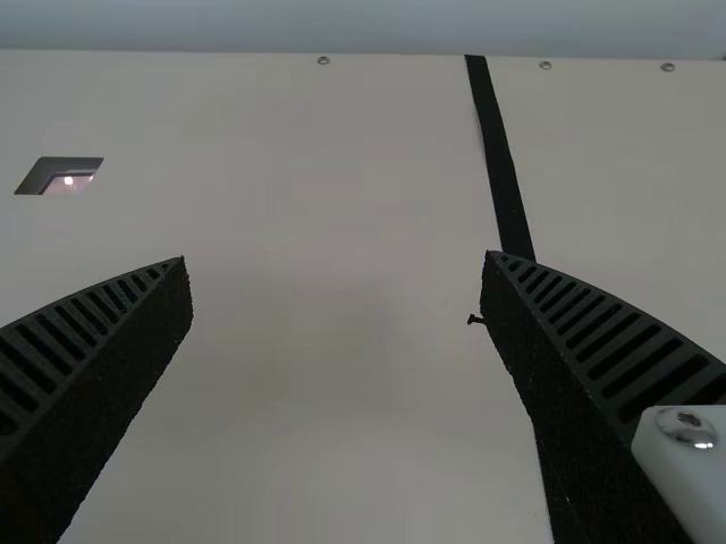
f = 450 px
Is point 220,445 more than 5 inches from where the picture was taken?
Yes.
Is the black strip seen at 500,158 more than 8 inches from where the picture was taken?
Yes.
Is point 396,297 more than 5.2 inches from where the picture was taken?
Yes.
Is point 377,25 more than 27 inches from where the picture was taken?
No.
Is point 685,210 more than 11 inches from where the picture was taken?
Yes.
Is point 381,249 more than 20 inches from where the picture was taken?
No.
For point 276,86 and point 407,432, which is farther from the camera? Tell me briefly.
Point 276,86 is deeper.
